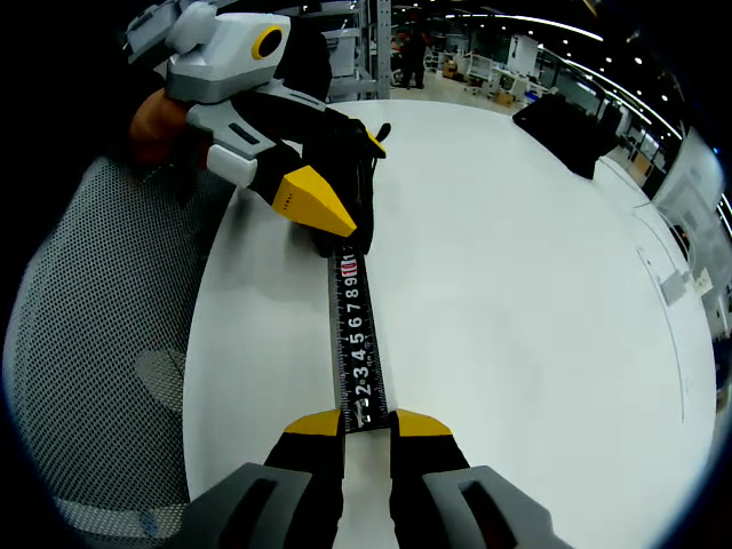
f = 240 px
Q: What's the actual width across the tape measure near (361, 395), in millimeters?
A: approx. 23 millimeters
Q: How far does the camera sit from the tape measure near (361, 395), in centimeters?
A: approx. 11.1 centimeters
